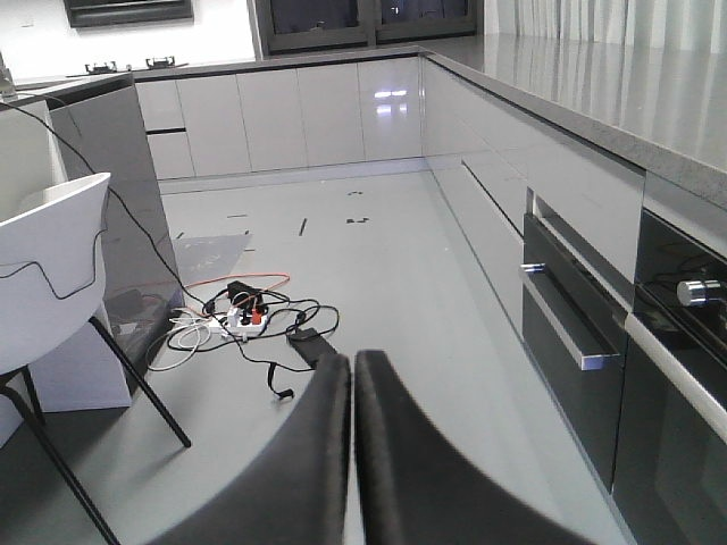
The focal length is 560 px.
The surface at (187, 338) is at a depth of seven feet.
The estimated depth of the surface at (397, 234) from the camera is nine feet.
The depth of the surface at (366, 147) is twelve feet.
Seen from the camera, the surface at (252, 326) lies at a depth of seven feet.
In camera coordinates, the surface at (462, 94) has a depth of seven feet.
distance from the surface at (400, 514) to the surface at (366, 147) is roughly twelve feet
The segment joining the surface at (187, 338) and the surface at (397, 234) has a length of four feet.
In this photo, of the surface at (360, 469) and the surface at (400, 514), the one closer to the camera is the surface at (400, 514).
